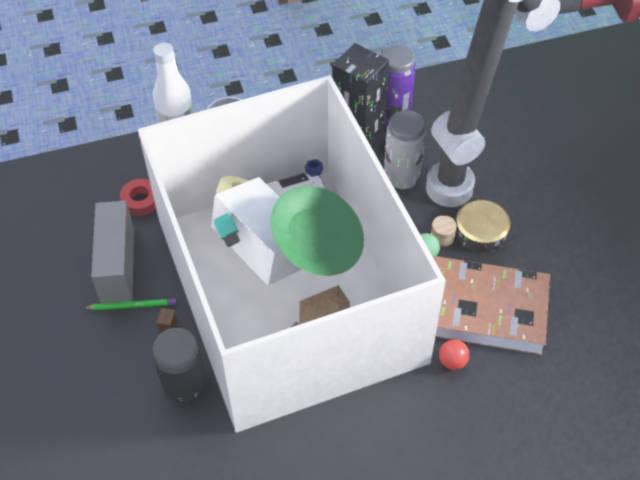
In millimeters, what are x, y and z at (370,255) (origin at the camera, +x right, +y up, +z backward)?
(80, -25, -1500)

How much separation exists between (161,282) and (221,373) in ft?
0.918

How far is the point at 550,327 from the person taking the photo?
56.06 inches

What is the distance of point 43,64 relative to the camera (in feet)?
9.037

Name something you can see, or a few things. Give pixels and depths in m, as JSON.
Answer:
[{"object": "cylinder", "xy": [444, 230], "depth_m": 1.492}, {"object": "jar", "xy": [399, 79], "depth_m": 1.557}]

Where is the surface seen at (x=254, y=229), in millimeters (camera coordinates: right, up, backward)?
(-91, 15, -1321)

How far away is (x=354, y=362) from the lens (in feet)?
4.248

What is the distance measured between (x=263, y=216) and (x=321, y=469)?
360mm

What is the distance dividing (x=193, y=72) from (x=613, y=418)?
1760 mm

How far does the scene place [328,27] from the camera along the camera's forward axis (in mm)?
2841

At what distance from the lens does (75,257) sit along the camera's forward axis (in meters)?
1.505

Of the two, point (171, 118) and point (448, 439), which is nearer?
point (448, 439)

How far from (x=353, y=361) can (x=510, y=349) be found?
0.856 ft

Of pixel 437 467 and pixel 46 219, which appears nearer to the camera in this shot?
pixel 437 467

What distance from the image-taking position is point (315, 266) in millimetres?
1295

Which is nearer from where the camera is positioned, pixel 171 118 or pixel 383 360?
pixel 383 360

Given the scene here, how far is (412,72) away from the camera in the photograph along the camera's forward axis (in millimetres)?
1561

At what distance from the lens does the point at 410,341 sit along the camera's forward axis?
4.294 ft
